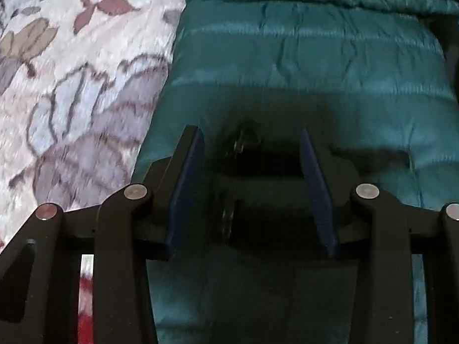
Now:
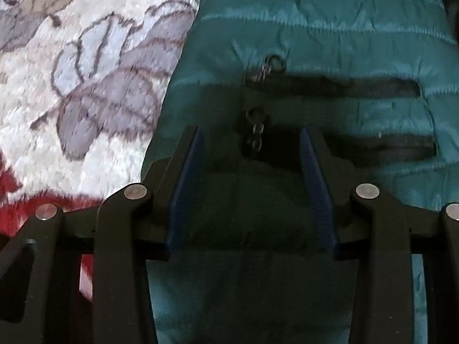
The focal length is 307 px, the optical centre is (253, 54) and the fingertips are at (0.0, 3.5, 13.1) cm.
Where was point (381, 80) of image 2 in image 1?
[366, 152]
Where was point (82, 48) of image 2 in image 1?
[55, 103]
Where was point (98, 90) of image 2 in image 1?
[70, 153]
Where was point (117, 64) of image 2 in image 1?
[89, 126]
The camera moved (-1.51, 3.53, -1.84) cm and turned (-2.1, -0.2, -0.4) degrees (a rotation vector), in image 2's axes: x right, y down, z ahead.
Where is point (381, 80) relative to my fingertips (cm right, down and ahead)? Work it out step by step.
Match in image 1: (366, 152)
Lens distortion: too large to triangulate
Depth by eye ≈ 18.1 cm
Right of the camera ≈ 8.1 cm
Down from the camera ≈ 1.6 cm
Offset = (right, down, depth) - fingertips = (8.1, 1.6, 18.1) - (0.0, 3.5, 13.1) = (8.1, -1.9, 5.0) cm
Would the fingertips close on that exact spot? no
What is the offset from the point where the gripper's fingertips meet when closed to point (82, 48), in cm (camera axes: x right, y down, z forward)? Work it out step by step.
Match in image 1: (55, 103)
Lens distortion: too large to triangulate
Depth by eye ≈ 22.5 cm
Right of the camera ≈ -14.1 cm
Down from the camera ≈ -0.5 cm
Offset = (right, down, depth) - fingertips = (-14.1, -0.5, 22.5) - (0.0, 3.5, 13.1) = (-14.1, -4.0, 9.4) cm
Would the fingertips close on that exact spot? no
